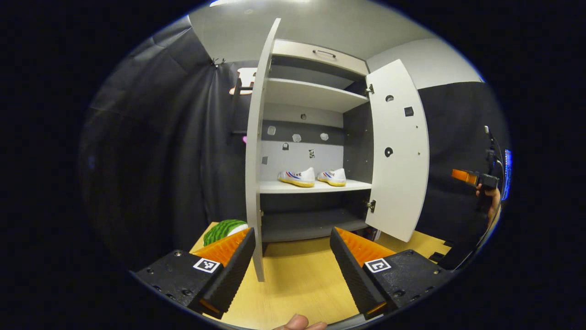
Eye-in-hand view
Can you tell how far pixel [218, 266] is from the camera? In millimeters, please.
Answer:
~63 mm
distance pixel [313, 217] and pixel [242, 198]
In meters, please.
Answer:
~0.494 m
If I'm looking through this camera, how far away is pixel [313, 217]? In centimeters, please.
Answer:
~67.5 cm
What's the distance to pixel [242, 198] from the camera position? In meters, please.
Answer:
~0.906 m
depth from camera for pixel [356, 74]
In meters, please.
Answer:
~0.555 m
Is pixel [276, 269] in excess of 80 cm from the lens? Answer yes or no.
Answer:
no
